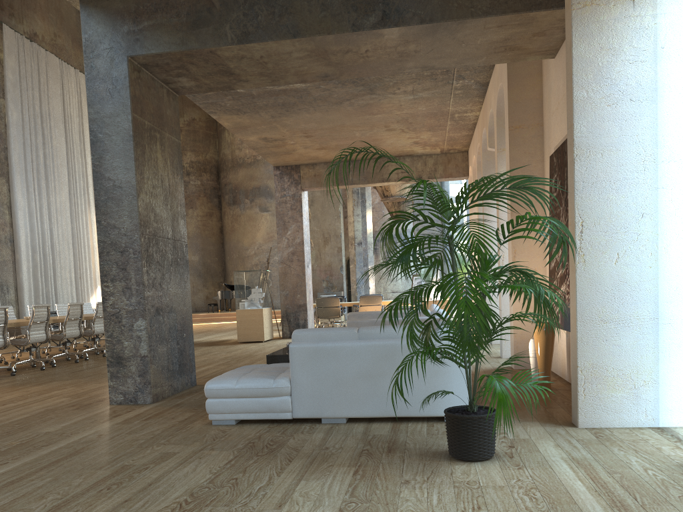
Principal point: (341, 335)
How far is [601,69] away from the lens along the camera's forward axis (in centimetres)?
379

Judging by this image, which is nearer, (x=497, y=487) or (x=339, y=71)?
(x=497, y=487)

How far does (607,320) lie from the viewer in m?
3.91

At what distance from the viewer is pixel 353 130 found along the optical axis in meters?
10.4

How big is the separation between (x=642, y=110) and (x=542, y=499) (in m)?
2.65

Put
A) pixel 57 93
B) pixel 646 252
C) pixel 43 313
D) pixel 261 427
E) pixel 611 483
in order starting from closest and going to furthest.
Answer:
pixel 611 483, pixel 646 252, pixel 261 427, pixel 43 313, pixel 57 93

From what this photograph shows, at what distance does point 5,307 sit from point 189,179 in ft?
67.9

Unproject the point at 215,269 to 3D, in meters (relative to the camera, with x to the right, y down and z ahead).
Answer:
(-6.17, -3.20, 28.61)

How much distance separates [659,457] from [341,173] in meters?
10.6

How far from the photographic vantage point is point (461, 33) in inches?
207

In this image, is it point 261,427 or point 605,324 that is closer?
point 605,324

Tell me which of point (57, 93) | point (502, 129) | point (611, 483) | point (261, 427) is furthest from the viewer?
point (57, 93)

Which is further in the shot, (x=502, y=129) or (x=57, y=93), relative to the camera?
(x=57, y=93)

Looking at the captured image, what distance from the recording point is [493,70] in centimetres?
777

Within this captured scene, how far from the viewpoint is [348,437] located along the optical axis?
13.2 feet

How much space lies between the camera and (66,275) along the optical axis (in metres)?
18.3

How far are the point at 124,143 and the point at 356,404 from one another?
335 centimetres

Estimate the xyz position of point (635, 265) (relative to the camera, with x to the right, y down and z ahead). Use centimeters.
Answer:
(193, -46, 385)

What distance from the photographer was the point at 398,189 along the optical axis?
17.0m

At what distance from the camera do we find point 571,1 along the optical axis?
378 centimetres

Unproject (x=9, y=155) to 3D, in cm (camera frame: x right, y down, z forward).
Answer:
(-910, -495, 1608)

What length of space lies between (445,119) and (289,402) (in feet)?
23.9

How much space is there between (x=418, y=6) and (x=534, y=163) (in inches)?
94.4
